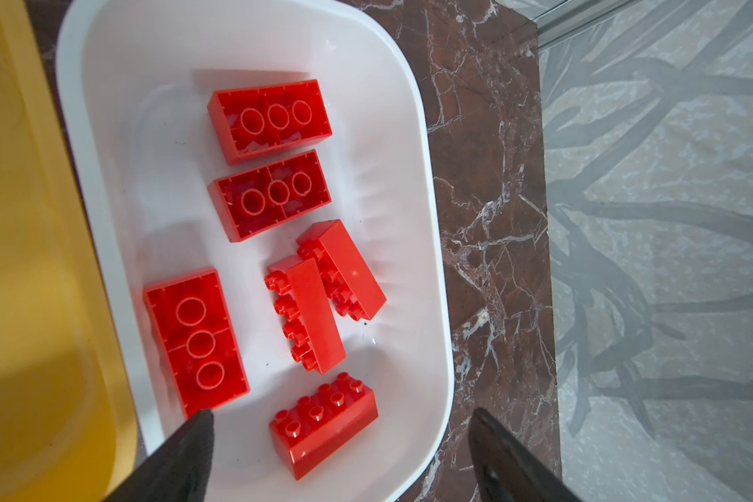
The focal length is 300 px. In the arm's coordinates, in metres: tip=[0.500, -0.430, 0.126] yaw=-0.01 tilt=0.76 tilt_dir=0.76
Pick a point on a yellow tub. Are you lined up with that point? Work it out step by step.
Yellow tub: at (25, 421)
Going straight down, the gripper lands at: (237, 351)
Offset right in the picture ≈ -0.090 m
Offset up in the picture ≈ -0.013 m
Picture right, in the arm's axes = (cos(yaw), sin(yaw)) = (cos(-0.01), sin(-0.01)) = (1.000, -0.010)
Picture up, in the arm's axes = (-sin(yaw), cos(yaw)) = (0.010, 1.000)
Move = offset right * picture right + offset up * picture up = -0.090 * (1.000, -0.010) + (-0.013) * (0.010, 1.000) = (-0.090, -0.012) m
Target = tip + move = (0.500, -0.430) + (-0.090, -0.012) = (0.410, -0.442) m
Length of the move = sqrt((-0.090)^2 + (-0.012)^2) = 0.091 m
Lined up (within 0.02 m)? 0.091 >= 0.02, so no
